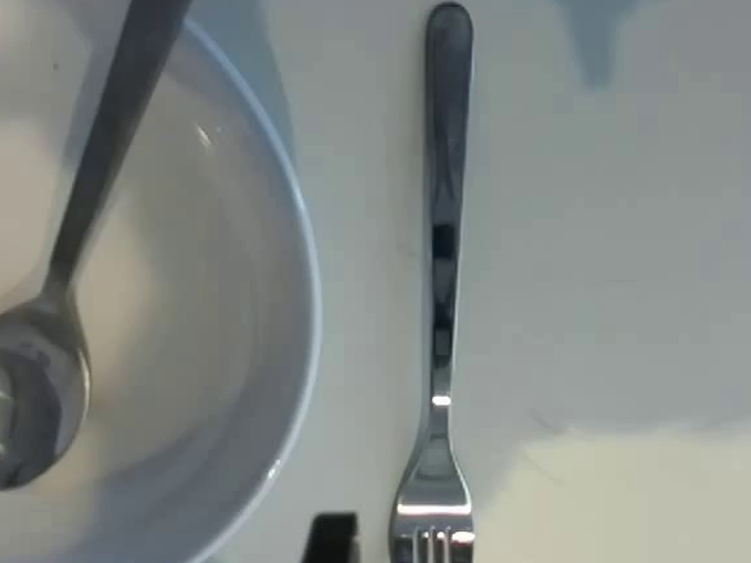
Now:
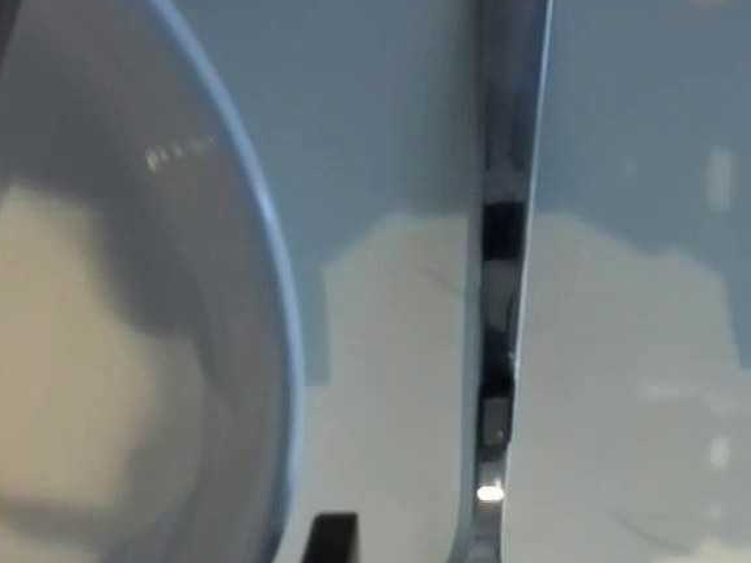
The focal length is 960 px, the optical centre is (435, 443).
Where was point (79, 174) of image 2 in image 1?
[168, 180]
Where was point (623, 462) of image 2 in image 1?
[533, 374]
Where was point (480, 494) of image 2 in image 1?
[435, 399]
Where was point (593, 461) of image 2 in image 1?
[512, 373]
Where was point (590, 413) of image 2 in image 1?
[509, 339]
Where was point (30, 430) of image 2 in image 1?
[130, 352]
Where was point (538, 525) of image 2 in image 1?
[475, 420]
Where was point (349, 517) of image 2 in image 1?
on the gripper
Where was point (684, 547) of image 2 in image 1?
[578, 435]
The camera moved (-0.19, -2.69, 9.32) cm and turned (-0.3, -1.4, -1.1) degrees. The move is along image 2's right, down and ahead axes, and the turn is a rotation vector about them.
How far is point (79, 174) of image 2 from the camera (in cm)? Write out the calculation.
Same point in image 1: (168, 180)
Lens distortion: small
Corrected for the turn = (168, 180) rotated by (0.3, 1.4, 1.1) degrees = (198, 171)
Parallax in x = 198 − 79 = 119 px
Pixels from centre = 198 − 435 = -237 px
Depth = (focal length × move right − pixels from centre × move ahead) / parallax = (960 × (-0.19) − (-237) × 9.32) / 119 = (-182.4 − (-2208.84)) / 119 = 2026.44 / 119 = 17.0 cm
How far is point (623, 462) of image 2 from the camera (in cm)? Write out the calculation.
Same point in image 1: (533, 374)
Lens distortion: small
Corrected for the turn = (533, 374) rotated by (0.3, 1.4, 1.1) degrees = (558, 371)
Parallax in y = 371 − 462 = -91 px
Pixels from centre = 371 − 443 = -72 px
Depth = (focal length × move down − pixels from centre × move ahead) / parallax = (960 × (-2.69) − (-72) × 9.32) / (-91) = (-2582.4 − (-671.04)) / (-91) = -1911.36 / (-91) = 21.0 cm
